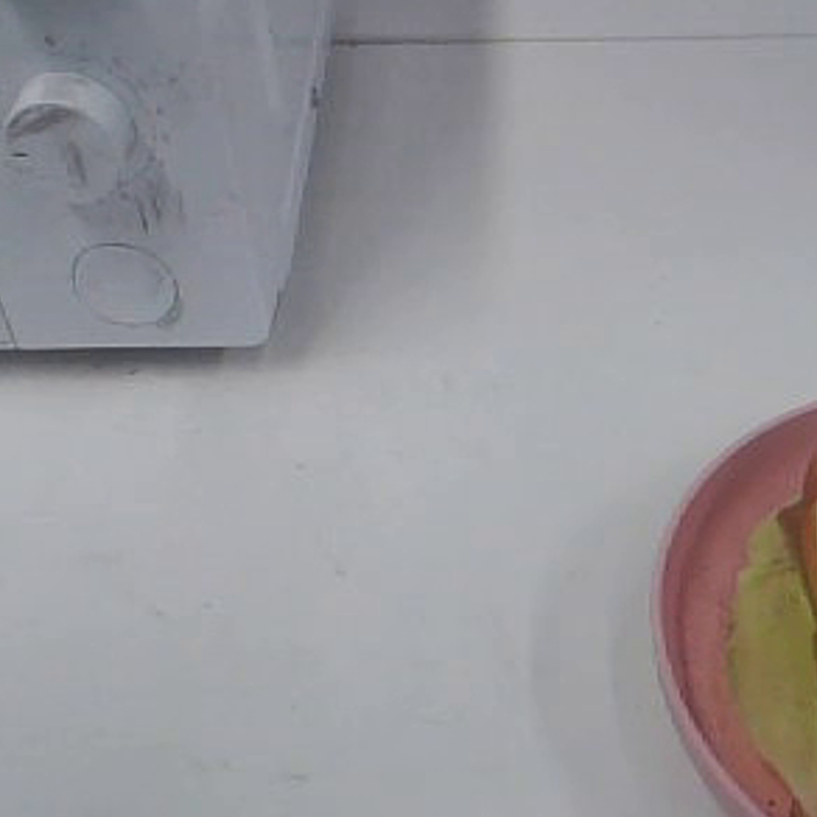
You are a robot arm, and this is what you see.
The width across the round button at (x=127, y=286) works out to 0.036 meters.
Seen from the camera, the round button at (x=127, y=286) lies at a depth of 0.497 meters.
